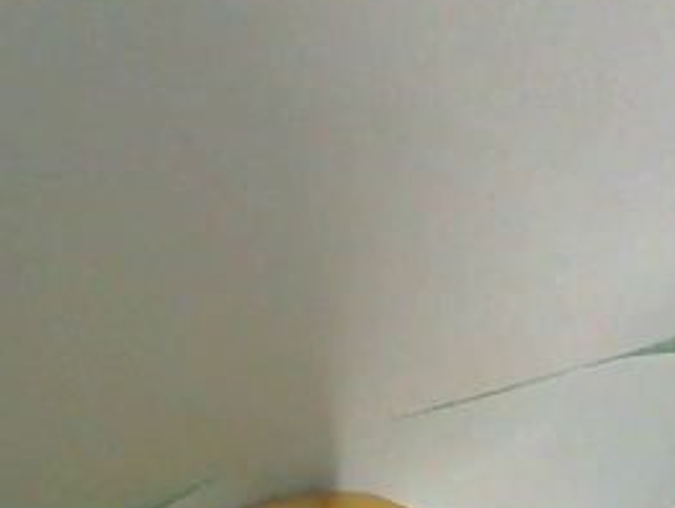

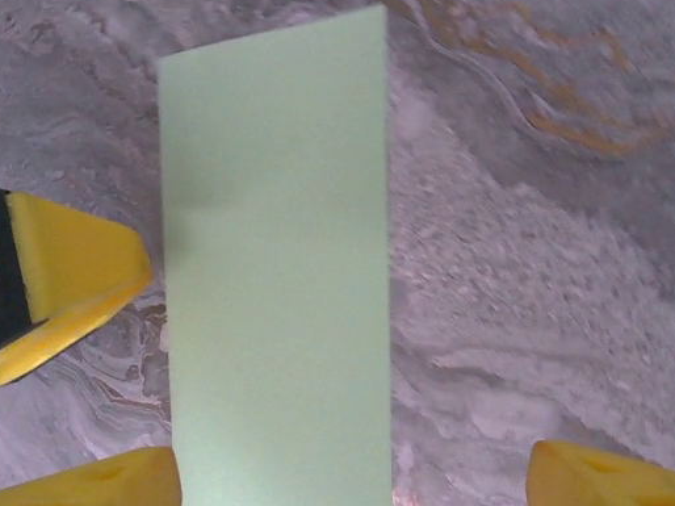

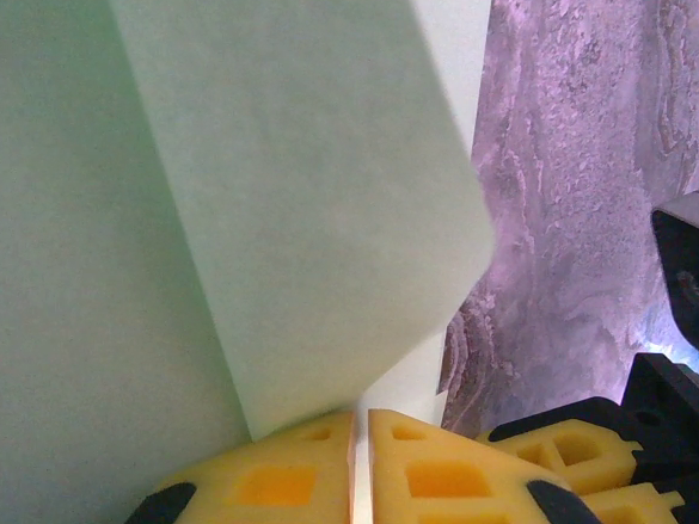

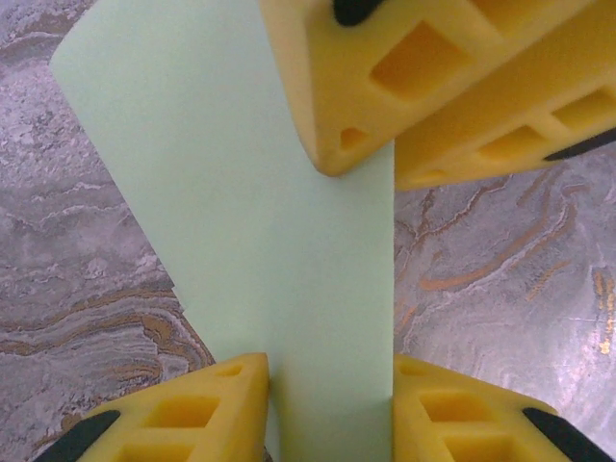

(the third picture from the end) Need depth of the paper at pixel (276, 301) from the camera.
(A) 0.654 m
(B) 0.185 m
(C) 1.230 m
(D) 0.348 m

(B)

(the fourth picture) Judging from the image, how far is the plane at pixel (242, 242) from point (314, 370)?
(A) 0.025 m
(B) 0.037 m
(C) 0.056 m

(B)

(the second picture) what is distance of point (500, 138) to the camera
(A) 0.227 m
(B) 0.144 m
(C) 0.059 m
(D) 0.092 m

(B)

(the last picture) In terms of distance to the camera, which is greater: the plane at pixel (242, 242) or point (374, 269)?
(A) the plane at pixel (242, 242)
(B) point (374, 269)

(A)

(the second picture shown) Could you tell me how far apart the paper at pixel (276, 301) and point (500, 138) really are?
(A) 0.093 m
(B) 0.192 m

(A)

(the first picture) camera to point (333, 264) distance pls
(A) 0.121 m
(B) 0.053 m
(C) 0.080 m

(C)

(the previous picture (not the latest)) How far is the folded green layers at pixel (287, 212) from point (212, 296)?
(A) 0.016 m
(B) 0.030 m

(A)

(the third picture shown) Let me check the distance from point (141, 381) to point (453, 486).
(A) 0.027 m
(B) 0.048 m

(B)

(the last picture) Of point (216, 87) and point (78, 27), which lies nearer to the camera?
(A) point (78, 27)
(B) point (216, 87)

(B)

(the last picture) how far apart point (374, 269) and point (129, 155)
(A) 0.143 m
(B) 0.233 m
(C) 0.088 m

(C)

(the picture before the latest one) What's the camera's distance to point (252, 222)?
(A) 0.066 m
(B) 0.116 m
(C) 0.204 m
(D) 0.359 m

(A)

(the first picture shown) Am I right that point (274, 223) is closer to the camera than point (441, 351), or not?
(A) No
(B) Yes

(B)

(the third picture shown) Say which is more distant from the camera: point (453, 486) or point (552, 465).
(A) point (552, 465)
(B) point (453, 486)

(A)

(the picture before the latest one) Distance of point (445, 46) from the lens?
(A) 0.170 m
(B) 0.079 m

(B)

